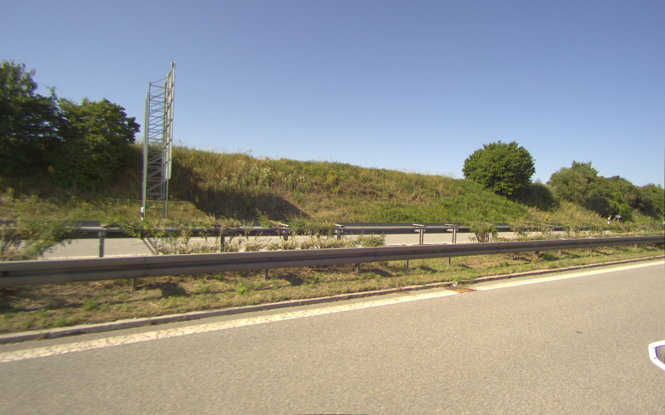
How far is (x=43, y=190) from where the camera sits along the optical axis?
1838 cm

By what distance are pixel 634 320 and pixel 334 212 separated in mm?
21538

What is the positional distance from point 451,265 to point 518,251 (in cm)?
351

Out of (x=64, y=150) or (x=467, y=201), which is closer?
(x=64, y=150)

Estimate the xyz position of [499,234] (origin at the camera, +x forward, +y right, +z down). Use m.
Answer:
(10.39, 5.02, 0.72)

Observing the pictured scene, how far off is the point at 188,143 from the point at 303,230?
21.0 m

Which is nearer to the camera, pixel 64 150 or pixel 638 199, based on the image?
pixel 64 150

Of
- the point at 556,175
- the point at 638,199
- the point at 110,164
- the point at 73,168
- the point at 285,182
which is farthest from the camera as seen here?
the point at 638,199

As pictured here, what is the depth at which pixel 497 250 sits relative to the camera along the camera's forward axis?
8.92m

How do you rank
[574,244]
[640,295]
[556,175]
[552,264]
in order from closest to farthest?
[640,295] → [552,264] → [574,244] → [556,175]

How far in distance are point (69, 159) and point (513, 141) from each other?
44692 millimetres

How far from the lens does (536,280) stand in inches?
312

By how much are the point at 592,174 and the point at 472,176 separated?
2469cm

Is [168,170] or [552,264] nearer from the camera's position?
[552,264]

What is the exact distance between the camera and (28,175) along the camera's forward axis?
18.8 metres

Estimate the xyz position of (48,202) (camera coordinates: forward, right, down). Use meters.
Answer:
(17.79, -14.96, -0.36)

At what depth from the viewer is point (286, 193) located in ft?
85.3

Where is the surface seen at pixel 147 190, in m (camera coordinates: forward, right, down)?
(21.34, -11.75, -1.20)

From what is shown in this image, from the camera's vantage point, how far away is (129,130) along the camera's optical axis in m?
20.7

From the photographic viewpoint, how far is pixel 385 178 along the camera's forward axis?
33493mm

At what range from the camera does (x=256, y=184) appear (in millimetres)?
25230

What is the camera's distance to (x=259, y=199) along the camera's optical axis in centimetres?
2413

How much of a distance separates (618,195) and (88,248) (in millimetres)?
72989
